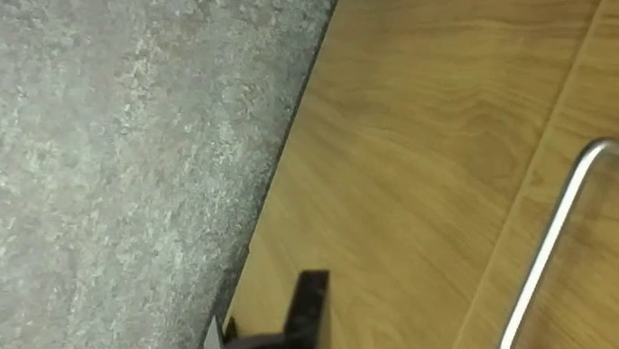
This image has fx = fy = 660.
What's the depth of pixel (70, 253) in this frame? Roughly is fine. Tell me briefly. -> Approximately 100 cm.
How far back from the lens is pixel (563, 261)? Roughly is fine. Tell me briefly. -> Somewhere near 31 cm.
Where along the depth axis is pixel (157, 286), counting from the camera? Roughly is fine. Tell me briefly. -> Looks like 104 cm.
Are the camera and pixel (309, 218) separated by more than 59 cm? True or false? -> True.
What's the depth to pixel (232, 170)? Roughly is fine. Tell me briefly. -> Roughly 103 cm.
